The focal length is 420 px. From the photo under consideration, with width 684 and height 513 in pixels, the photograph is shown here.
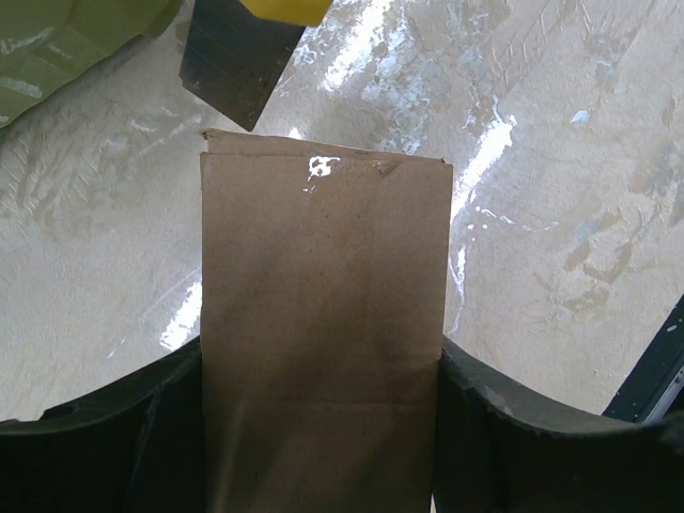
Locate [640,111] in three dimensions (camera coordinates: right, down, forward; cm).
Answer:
(15.5, -7.9, 21.8)

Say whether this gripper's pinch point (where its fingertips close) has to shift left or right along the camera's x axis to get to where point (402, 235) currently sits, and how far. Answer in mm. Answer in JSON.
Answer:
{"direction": "right", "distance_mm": 21}

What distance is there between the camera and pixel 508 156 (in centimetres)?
21.5

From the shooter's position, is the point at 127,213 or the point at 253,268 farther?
the point at 127,213

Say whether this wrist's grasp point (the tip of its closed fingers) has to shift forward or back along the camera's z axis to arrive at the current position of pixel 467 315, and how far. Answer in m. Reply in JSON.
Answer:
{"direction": "forward", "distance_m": 0.076}

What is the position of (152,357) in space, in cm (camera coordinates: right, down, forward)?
(-10.1, 5.0, 21.3)

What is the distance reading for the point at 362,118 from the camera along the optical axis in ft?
0.68

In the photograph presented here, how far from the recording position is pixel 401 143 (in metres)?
0.21

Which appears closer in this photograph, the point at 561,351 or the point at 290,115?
the point at 290,115

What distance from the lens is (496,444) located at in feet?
0.22

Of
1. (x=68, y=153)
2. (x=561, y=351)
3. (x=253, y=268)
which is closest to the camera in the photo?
(x=253, y=268)

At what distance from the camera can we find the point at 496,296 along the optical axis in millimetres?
224

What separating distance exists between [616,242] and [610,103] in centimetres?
7.4

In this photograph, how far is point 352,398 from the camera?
0.11 metres

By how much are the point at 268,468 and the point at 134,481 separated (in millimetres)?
42

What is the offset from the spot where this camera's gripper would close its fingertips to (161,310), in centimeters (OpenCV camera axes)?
(-8.7, 0.1, 6.2)

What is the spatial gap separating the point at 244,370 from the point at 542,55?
0.21 m

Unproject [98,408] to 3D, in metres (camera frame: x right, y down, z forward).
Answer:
(-0.044, 0.026, 0.073)

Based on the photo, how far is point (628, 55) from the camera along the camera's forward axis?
0.703ft

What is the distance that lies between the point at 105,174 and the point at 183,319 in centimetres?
8.0

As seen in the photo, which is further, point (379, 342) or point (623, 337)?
point (623, 337)

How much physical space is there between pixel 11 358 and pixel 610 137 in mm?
330

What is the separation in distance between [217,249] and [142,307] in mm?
134

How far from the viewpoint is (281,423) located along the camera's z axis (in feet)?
0.35

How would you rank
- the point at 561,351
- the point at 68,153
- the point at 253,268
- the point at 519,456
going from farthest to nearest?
1. the point at 561,351
2. the point at 68,153
3. the point at 253,268
4. the point at 519,456

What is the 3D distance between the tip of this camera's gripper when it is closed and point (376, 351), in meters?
0.05

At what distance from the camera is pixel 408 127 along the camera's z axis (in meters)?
0.21
